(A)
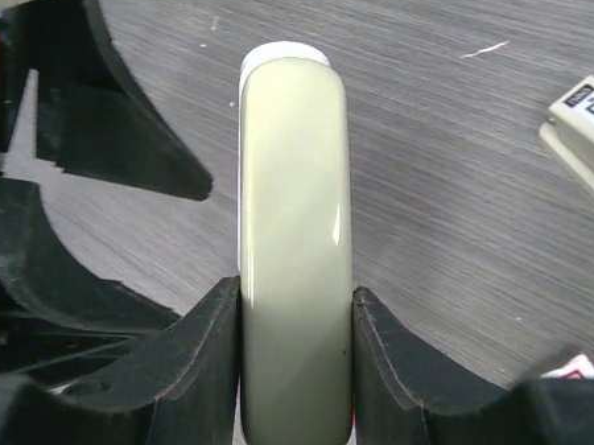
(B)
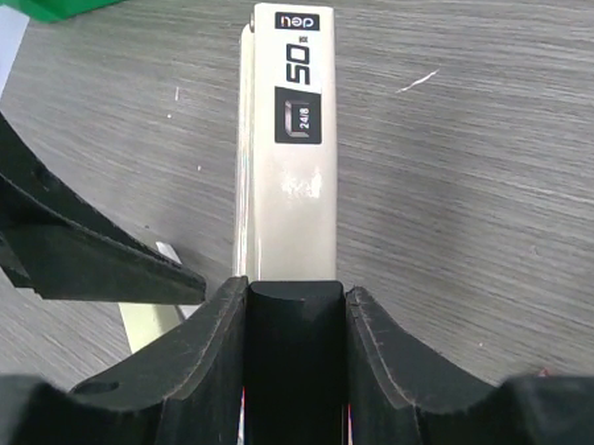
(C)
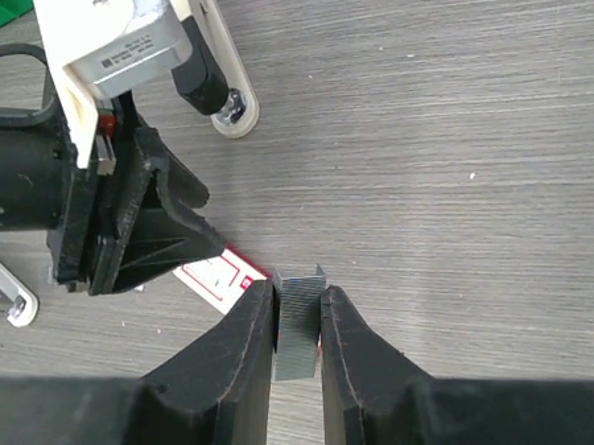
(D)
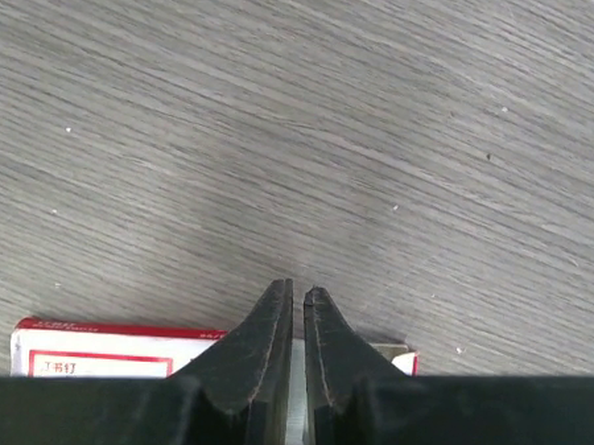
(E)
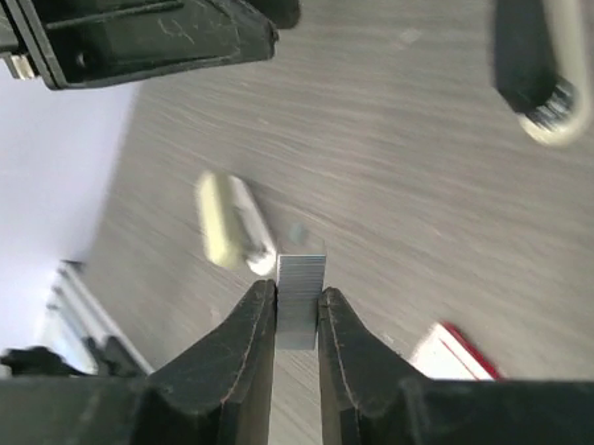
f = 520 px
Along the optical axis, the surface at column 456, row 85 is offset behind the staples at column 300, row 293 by 20.1 centimetres.
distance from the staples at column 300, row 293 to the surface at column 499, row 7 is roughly 21.1 centimetres
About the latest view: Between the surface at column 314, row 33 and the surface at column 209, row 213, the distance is 18.0 centimetres.
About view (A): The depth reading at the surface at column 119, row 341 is 17.2 centimetres.
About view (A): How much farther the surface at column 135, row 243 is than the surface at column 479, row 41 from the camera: 6.4 centimetres.
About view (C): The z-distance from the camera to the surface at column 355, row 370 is 8.4 centimetres.
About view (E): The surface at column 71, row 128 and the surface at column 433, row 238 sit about 57.6 centimetres from each other.
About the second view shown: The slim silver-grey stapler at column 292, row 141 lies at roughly 14.5 centimetres from the camera.
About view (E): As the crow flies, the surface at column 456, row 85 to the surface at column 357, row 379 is 30.0 centimetres.
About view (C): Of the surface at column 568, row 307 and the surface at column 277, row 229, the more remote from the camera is the surface at column 277, row 229.
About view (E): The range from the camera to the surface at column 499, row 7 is 26.7 centimetres.
